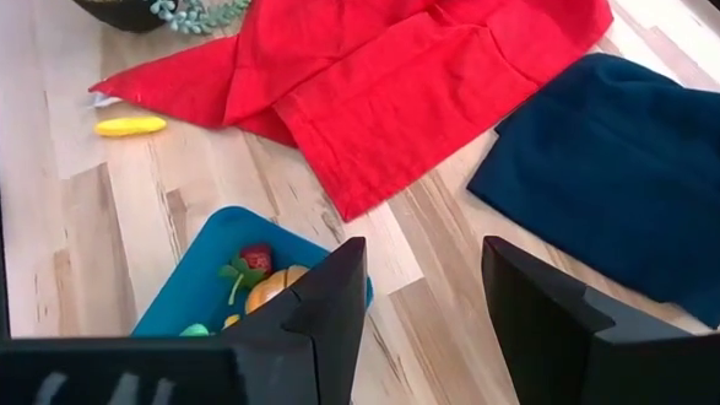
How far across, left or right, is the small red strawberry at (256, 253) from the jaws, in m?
Probably 0.114 m to the left.
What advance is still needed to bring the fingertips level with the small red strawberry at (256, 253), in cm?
Something like 16.9 cm.
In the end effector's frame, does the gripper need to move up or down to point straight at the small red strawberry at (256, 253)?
Shift down.
